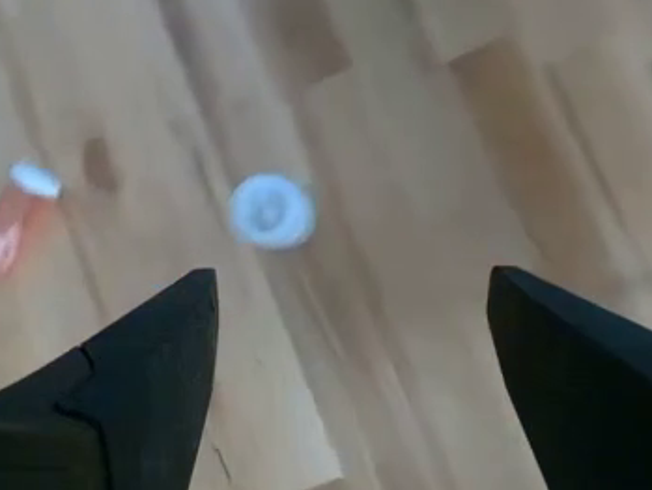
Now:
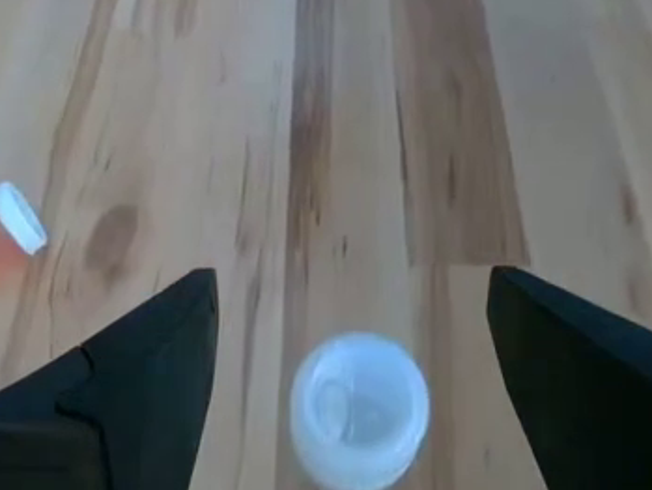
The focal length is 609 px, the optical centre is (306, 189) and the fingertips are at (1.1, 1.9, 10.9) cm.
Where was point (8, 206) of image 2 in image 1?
[28, 176]
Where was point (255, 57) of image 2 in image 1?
out of view
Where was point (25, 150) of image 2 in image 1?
[6, 132]
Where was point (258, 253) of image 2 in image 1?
[187, 130]
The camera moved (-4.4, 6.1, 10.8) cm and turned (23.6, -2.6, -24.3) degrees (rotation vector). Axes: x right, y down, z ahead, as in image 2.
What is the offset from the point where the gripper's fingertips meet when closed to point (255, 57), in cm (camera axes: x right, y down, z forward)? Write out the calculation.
Match in image 1: out of view, so can't triangulate
Estimated depth ≈ 27.5 cm
Right of the camera = (x - centre x) × depth / focal length = (255 - 306) × 27.5 / 609 = -2.3 cm
Down from the camera = (y - centre y) × depth / focal length = (57 - 189) × 27.5 / 609 = -6.0 cm
Offset = (right, down, depth) - fingertips = (-2.3, -6.0, 27.5) - (1.1, 1.9, 10.9) = (-3.4, -7.9, 16.6) cm
Is that point where the fingertips would close? no
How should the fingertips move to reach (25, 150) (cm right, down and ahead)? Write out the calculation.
Match in image 1: (6, 132)
Lens distortion: small
Corrected for the turn = (6, 132) rotated by (-23.6, 2.6, 24.3) degrees = (34, 265)
Disparity in y = 265 - 150 = 115 px
Pixels from centre = 265 - 189 = 76 px
Depth = (focal length × move down - pixels from centre × move ahead) / disparity = (609 × 6.1 - 76 × 10.8) / 115 = (3714.9 - 820.8) / 115 = 2894.1 / 115 = 25.2 cm
Right of the camera = (x - centre x) × depth / focal length = (25 - 306) × 25.2 / 609 = -11.6 cm
Down from the camera = (y - centre y) × depth / focal length = (150 - 189) × 25.2 / 609 = -1.6 cm
Offset = (right, down, depth) - fingertips = (-11.6, -1.6, 25.2) - (1.1, 1.9, 10.9) = (-12.7, -3.5, 14.3) cm
Is that point where the fingertips would close? no
